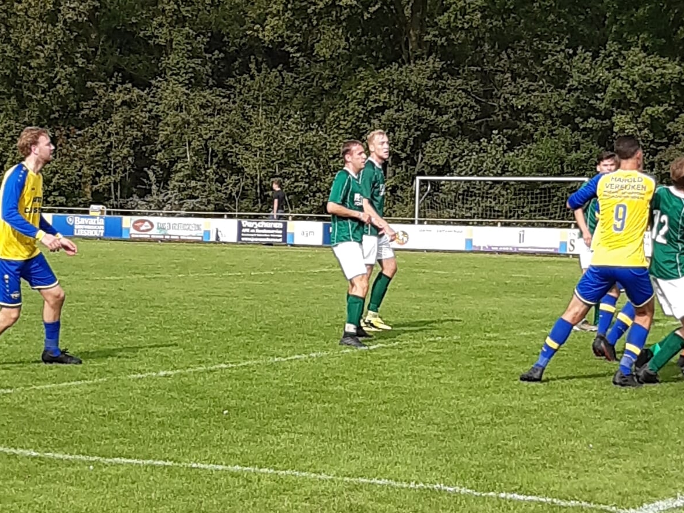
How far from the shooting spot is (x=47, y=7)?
2178 inches

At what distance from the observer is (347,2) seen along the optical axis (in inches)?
2050

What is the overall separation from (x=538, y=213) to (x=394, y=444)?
36.0 metres

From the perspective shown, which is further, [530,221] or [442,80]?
[442,80]

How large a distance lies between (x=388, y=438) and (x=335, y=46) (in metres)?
47.0

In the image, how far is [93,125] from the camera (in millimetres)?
57369

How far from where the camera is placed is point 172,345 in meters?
13.7

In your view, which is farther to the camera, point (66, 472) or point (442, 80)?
point (442, 80)

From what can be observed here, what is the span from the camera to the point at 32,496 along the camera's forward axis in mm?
6817

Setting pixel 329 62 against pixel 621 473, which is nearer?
pixel 621 473

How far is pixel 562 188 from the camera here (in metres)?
44.5

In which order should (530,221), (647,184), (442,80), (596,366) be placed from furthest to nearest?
(442,80), (530,221), (596,366), (647,184)

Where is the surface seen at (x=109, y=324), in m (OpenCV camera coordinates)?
(-2.71, 0.79, 15.82)

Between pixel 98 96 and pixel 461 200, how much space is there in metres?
20.5

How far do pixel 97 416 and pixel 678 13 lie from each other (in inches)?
1812

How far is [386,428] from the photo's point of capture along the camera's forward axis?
8.93 metres

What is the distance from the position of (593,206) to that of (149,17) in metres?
47.4

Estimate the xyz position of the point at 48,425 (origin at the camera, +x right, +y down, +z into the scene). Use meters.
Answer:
(-1.92, 1.10, 8.88)

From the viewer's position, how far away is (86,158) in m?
56.0

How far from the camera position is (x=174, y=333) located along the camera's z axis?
14.9 meters

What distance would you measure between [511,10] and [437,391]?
45.9m

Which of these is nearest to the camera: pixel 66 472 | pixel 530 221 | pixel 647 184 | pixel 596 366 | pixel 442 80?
pixel 66 472

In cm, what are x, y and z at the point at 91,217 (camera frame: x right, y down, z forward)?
(-833, -130, 4519)
